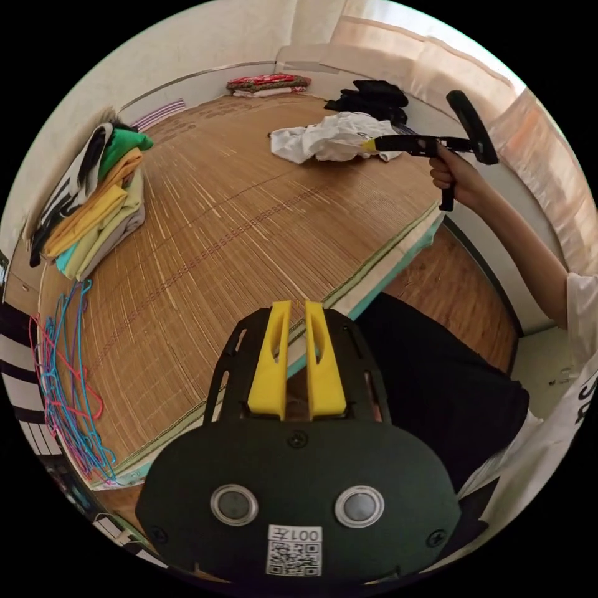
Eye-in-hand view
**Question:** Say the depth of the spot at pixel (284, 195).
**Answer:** 29.4 cm

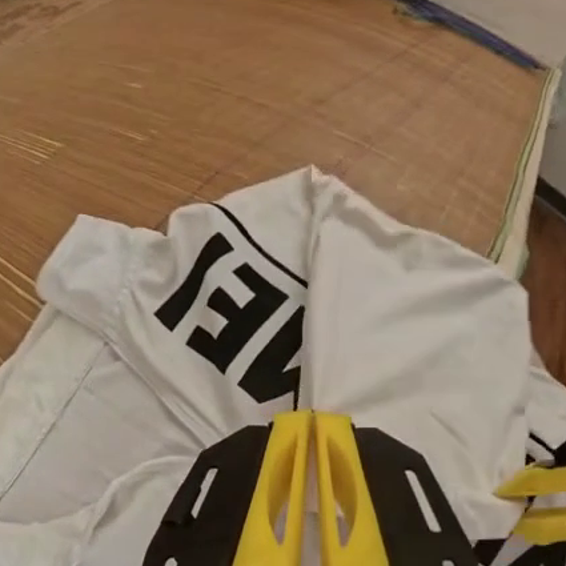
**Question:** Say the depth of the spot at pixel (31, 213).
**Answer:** 34.6 cm

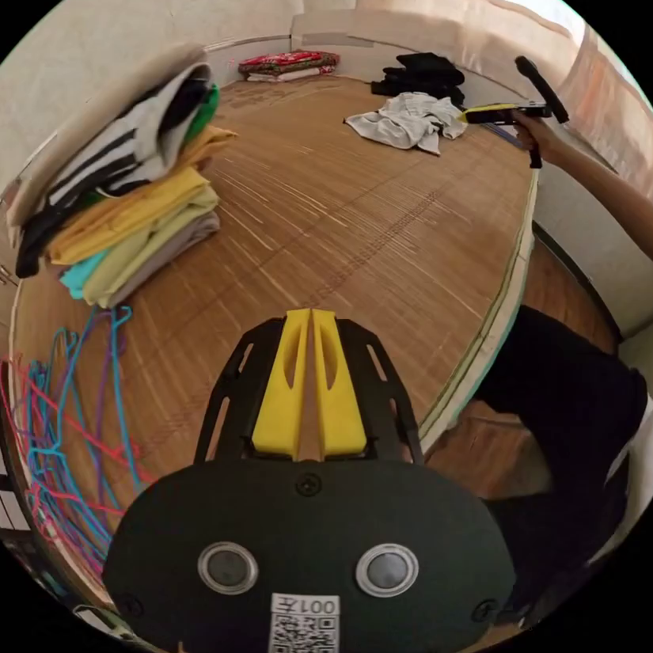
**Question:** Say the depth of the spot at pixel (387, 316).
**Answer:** 25.3 cm

